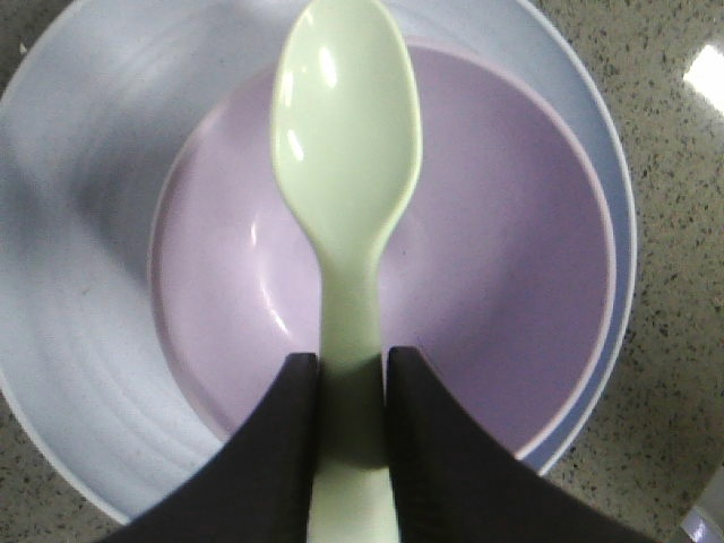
**How much distance separates the camera from the spot at pixel <108, 204> (cm)?**
19.9 centimeters from the camera.

**how far the spot at pixel <259, 199> from the spot at pixel <545, 354>
Give it in cm.**
Approximately 10.9 centimeters.

**Checking: how far is the spot at pixel <221, 96> from my camera right now (cm)?**
Roughly 20.7 centimeters.

**Does the spot at pixel <301, 422> appear closer to the camera than the spot at pixel <22, 473> in this picture? Answer yes or no.**
yes

**Which one is closer to the lens, the spot at pixel <259, 199> or the spot at pixel <368, 499>, in this image?**
The spot at pixel <368, 499>, by the look of it.

**Determine whether the spot at pixel <545, 354> is located at a distance greater than 10 centimeters from the camera. Answer yes or no.**
yes

